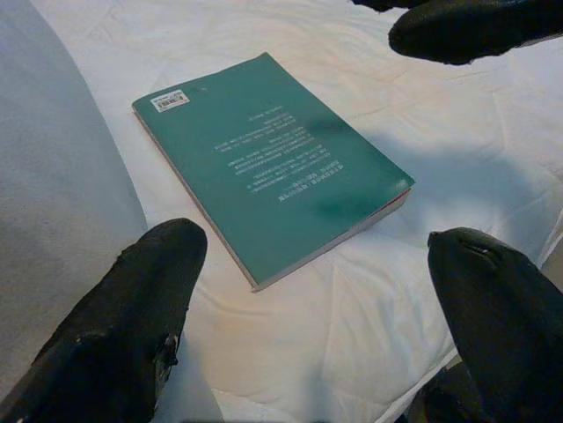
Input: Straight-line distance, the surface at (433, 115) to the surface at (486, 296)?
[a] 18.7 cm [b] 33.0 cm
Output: [b] 33.0 cm
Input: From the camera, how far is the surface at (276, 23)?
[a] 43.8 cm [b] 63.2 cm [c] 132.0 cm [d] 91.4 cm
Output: [a] 43.8 cm
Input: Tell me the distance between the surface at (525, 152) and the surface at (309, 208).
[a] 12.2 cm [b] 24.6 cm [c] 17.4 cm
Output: [b] 24.6 cm
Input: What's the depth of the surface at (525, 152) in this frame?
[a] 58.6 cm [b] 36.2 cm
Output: [b] 36.2 cm
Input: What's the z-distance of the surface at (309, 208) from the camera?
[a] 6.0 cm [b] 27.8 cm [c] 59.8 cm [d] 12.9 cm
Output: [b] 27.8 cm
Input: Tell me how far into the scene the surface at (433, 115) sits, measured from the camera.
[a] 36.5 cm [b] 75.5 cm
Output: [a] 36.5 cm
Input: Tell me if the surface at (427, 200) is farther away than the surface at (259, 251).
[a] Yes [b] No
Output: [a] Yes
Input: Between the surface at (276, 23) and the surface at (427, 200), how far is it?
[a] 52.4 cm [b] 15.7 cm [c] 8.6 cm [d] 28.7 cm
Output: [d] 28.7 cm
